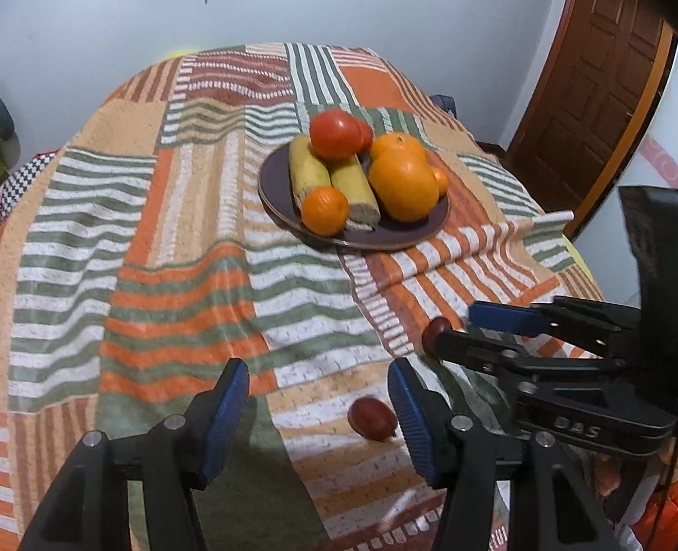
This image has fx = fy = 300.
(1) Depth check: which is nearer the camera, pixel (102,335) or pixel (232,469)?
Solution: Pixel (232,469).
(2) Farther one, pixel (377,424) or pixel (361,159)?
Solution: Pixel (361,159).
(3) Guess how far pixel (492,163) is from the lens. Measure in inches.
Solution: 16.9 inches.
